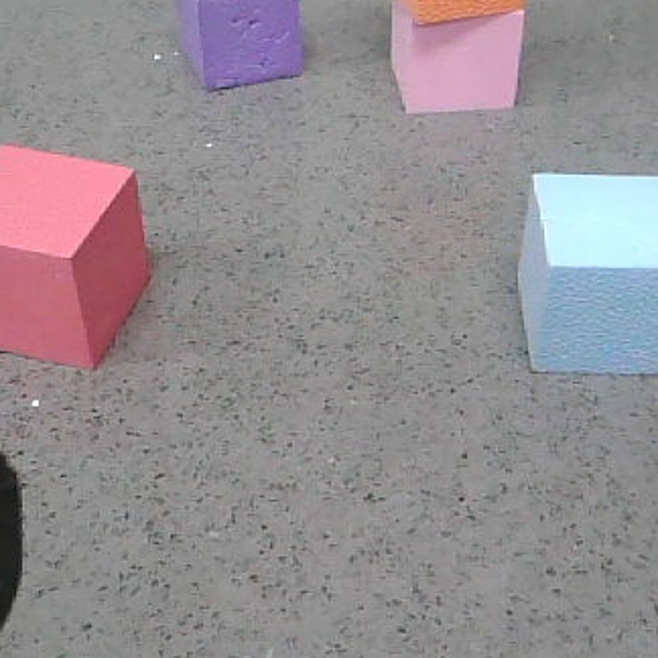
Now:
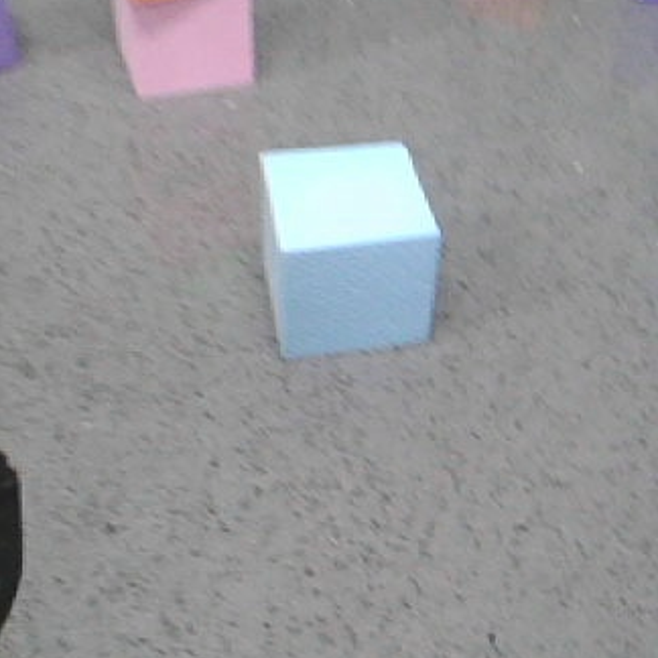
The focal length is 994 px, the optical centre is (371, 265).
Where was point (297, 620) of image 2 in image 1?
[538, 613]
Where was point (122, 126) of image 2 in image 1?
[391, 137]
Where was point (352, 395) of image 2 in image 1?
[597, 413]
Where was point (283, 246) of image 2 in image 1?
[550, 261]
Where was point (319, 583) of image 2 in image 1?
[560, 584]
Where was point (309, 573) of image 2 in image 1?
[551, 573]
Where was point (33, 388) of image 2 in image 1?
[306, 363]
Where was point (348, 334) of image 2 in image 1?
[599, 355]
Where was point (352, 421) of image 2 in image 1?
[596, 438]
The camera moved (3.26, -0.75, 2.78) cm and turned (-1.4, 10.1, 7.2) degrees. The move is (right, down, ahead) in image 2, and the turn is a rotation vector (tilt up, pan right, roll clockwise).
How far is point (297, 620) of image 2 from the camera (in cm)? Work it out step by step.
Same point in image 1: (538, 613)
Lens distortion: small
With the camera's turn undone = (538, 613) rotated by (1.4, -10.1, -7.2) degrees = (401, 568)
Shift in x = 401 - 297 = 104 px
Pixels from centre = 401 - 371 = 30 px
Depth = (focal length * move right - pixels from centre * move ahead) / shift = (994 * 3.26 - 30 * 2.78) / 104 = (3240.44 - 83.4) / 104 = 3157.04 / 104 = 30.4 cm
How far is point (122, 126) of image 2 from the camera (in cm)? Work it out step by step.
Same point in image 1: (391, 137)
Lens distortion: small
With the camera's turn undone = (391, 137) rotated by (1.4, -10.1, -7.2) degrees = (197, 120)
Shift in x = 197 - 122 = 75 px
Pixels from centre = 197 - 371 = -174 px
Depth = (focal length * move right - pixels from centre * move ahead) / shift = (994 * 3.26 - (-174) * 2.78) / 75 = (3240.44 - (-483.72)) / 75 = 3724.16 / 75 = 49.7 cm
